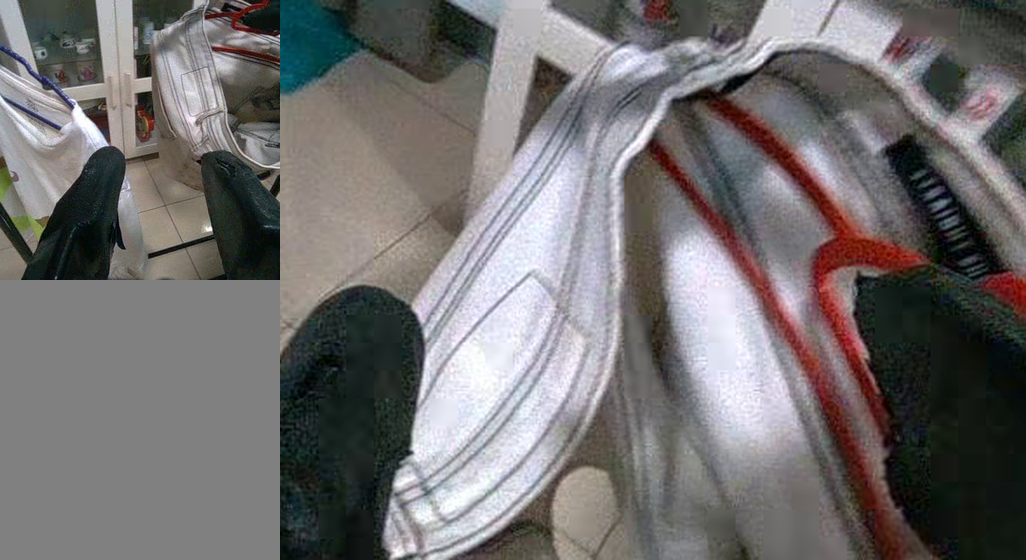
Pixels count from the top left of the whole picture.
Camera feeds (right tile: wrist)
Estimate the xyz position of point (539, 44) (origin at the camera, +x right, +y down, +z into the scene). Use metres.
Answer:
(-0.135, -0.283, 0.822)

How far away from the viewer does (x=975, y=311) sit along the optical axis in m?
0.084

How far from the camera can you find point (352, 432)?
0.228 feet

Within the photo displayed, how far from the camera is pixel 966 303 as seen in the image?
86 mm

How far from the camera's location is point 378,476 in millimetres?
72

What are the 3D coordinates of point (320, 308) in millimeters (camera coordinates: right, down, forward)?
(-43, 4, 87)

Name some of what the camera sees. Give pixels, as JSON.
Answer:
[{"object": "red hanger", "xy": [851, 255]}]

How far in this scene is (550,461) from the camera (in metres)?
0.179

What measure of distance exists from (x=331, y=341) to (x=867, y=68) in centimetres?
16.1

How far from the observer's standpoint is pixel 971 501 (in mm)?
82

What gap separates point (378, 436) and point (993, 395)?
0.066 m

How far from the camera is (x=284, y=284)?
2.929ft

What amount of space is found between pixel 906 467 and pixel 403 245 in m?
0.966

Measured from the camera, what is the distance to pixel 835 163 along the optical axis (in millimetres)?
198

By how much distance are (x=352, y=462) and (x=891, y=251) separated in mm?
133
